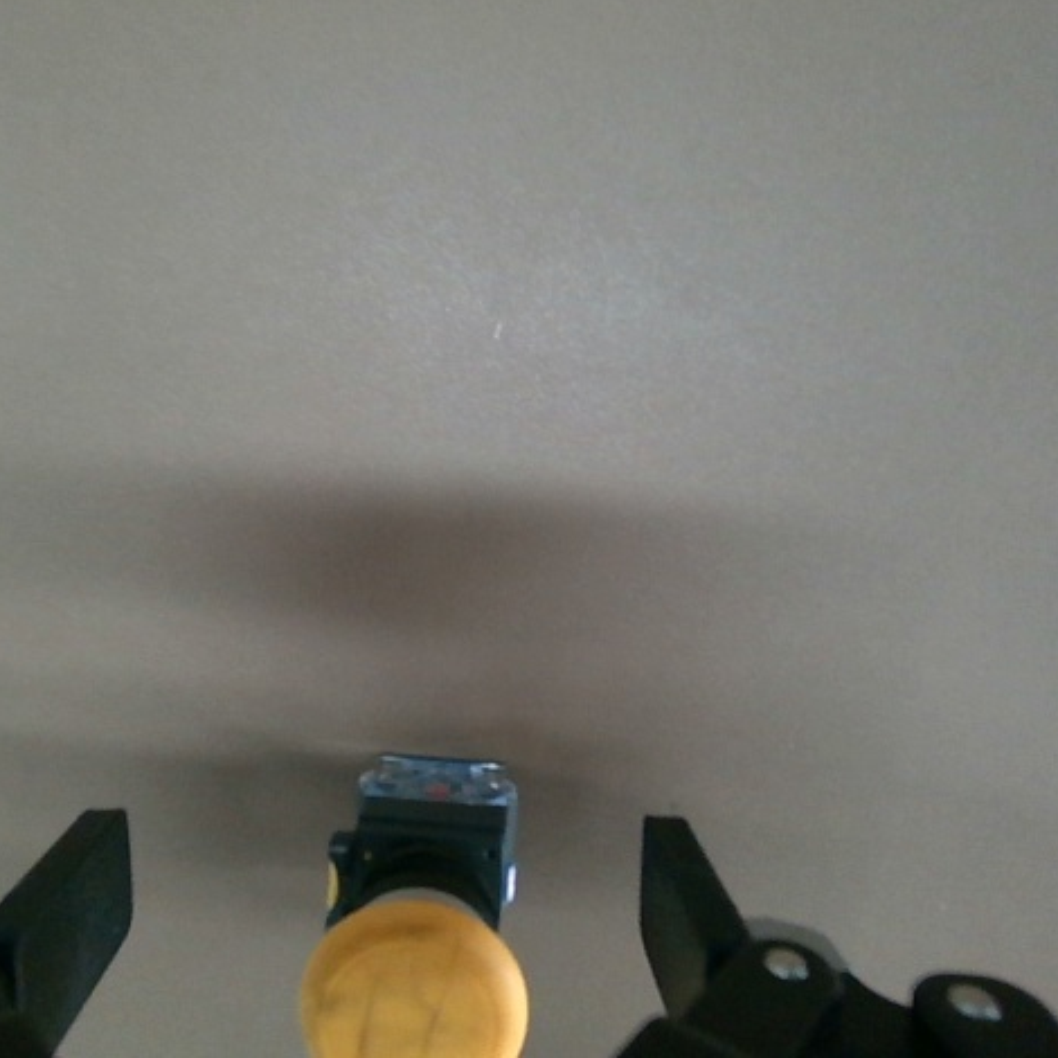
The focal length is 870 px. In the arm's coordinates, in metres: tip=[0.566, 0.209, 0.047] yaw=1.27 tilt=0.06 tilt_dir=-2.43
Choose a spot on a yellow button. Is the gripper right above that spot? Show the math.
Yellow button: at (413, 991)
Spot straight below the gripper: (416, 739)
Offset right in the picture ≈ 0.005 m
Offset up in the picture ≈ -0.016 m
Picture right, in the arm's axes = (cos(yaw), sin(yaw)) = (cos(1.27), sin(1.27)) = (0.296, 0.955)
Picture up, in the arm's axes = (-sin(yaw), cos(yaw)) = (-0.955, 0.296)
Move = offset right × picture right + offset up × picture up = 0.005 × (0.296, 0.955) + (-0.016) × (-0.955, 0.296) = (0.017, 0.000) m
New position = tip + move = (0.566, 0.209) + (0.017, 0.000) = (0.583, 0.209) m
Distance to move = √(0.017² + 0.000²) = 0.017 m
Lined up (within 0.02 m)? 0.017 < 0.02, so yes
